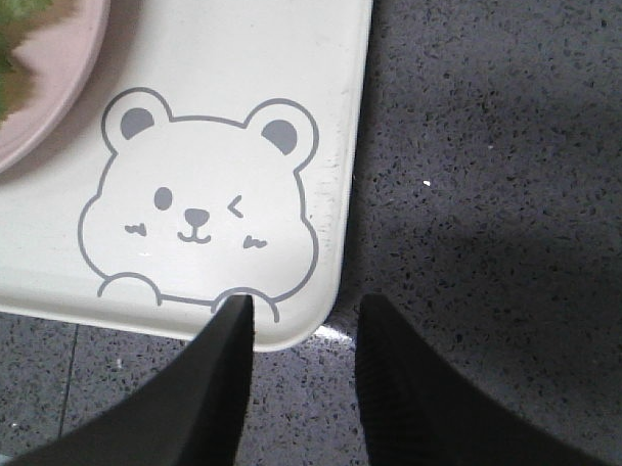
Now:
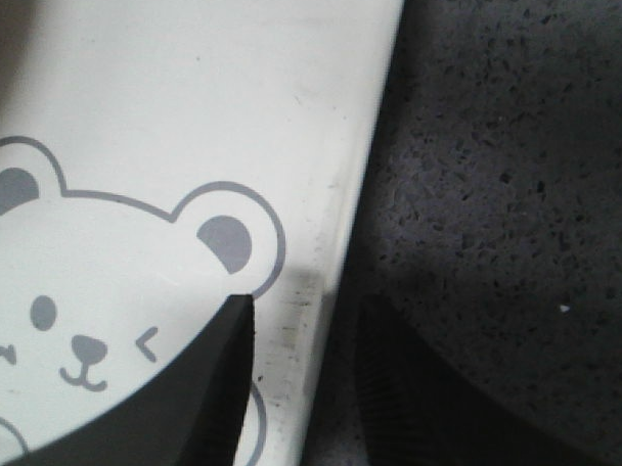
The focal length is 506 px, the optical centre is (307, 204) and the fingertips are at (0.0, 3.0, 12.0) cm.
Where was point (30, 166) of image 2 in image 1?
[146, 105]
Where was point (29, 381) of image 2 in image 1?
[156, 246]
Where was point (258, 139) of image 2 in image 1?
[294, 70]
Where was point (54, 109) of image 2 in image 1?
[159, 67]
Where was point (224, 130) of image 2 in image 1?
[272, 67]
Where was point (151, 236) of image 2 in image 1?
[232, 138]
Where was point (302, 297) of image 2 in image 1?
[332, 162]
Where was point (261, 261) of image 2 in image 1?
[304, 144]
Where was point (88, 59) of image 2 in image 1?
[180, 33]
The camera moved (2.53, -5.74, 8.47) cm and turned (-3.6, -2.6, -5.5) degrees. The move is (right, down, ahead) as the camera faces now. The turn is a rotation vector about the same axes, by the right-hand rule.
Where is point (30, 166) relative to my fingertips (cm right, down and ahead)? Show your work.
In image 1: (146, 105)
Lens distortion: small
Corrected for the turn = (146, 105) rotated by (3.6, 2.6, 5.5) degrees = (180, 59)
Disparity in x = 180 - 30 = 150 px
Pixels from centre = 180 - 307 = -127 px
Depth = (focal length * move right - pixels from centre * move ahead) / disparity = (506 * 2.53 - (-127) * 8.47) / 150 = (1280.18 - (-1075.69)) / 150 = 2355.87 / 150 = 15.7 cm
Right of the camera = (x - centre x) * depth / focal length = (30 - 307) * 15.7 / 506 = -8.6 cm
Down from the camera = (y - centre y) * depth / focal length = (166 - 204) * 15.7 / 506 = -1.2 cm
Offset = (right, down, depth) - fingertips = (-8.6, -1.2, 15.7) - (0.0, 3.0, 12.0) = (-8.6, -4.2, 3.7) cm
Between the fingers? no
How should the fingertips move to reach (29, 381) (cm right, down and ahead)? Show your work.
In image 1: (156, 246)
Lens distortion: small
Corrected for the turn = (156, 246) rotated by (3.6, 2.6, 5.5) degrees = (179, 200)
Disparity in y = 200 - 381 = -181 px
Pixels from centre = 200 - 204 = -4 px
Depth = (focal length * move down - pixels from centre * move ahead) / disparity = (506 * (-5.74) - (-4) * 8.47) / (-181) = (-2904.44 - (-33.88)) / (-181) = -2870.56 / (-181) = 15.9 cm
Right of the camera = (x - centre x) * depth / focal length = (29 - 307) * 15.9 / 506 = -8.7 cm
Down from the camera = (y - centre y) * depth / focal length = (381 - 204) * 15.9 / 506 = 5.6 cm
Offset = (right, down, depth) - fingertips = (-8.7, 5.6, 15.9) - (0.0, 3.0, 12.0) = (-8.7, 2.6, 3.9) cm
Between the fingers? no
